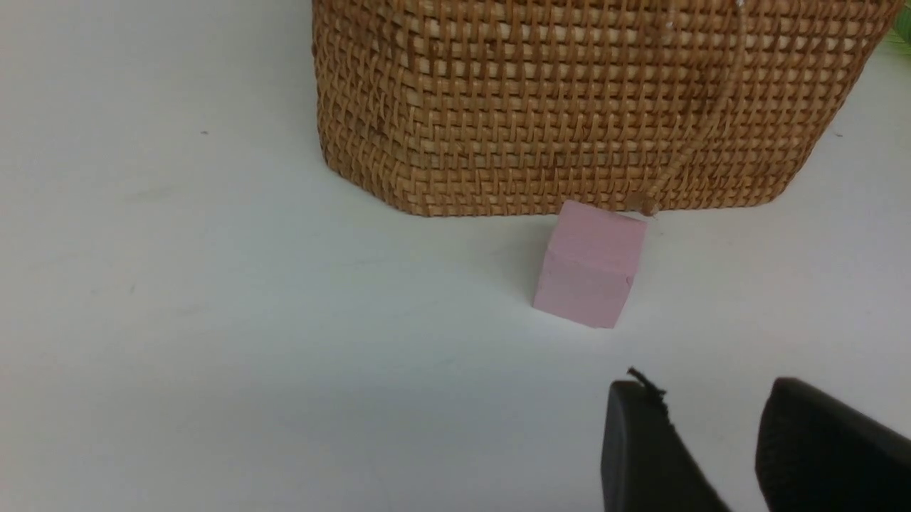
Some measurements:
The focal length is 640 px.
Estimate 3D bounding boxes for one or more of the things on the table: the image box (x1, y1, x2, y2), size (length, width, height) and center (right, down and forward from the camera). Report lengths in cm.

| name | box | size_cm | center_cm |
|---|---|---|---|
| pink cube | [533, 201, 647, 328] | [3.4, 3.1, 3.6] | [5.4, 0.6, 26.3] |

